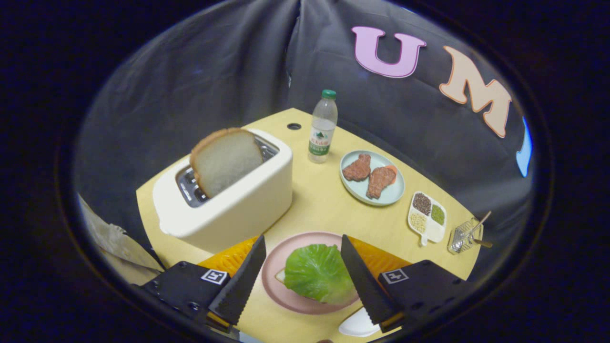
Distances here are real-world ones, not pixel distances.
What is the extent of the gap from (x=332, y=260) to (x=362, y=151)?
0.391 metres

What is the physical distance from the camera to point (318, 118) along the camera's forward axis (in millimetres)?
336

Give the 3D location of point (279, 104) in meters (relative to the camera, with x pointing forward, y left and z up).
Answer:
(0.701, 0.149, 0.428)

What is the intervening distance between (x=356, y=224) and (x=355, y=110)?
511 millimetres

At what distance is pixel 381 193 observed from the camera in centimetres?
38.9

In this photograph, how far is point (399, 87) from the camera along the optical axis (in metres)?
0.389

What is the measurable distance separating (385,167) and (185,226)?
0.501 meters

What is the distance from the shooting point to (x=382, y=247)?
0.950 feet

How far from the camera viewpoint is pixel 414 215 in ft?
1.097

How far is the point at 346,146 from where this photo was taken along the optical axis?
1.704ft

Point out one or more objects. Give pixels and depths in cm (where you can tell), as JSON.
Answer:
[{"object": "leafy greens", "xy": [319, 278], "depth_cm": 15.3}, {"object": "pink plate", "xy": [286, 296]}, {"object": "water bottle", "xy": [323, 126]}, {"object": "cream toaster", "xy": [228, 200], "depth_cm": 15.5}]

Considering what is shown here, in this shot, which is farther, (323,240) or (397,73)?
(397,73)

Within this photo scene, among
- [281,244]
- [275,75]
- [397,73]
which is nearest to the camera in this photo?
[281,244]

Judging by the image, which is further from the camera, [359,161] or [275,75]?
[275,75]

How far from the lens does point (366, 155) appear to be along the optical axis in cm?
46.9

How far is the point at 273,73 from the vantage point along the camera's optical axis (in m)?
0.535

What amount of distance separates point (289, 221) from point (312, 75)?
26.36 inches

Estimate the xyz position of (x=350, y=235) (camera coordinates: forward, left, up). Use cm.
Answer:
(31.0, -8.9, -14.3)
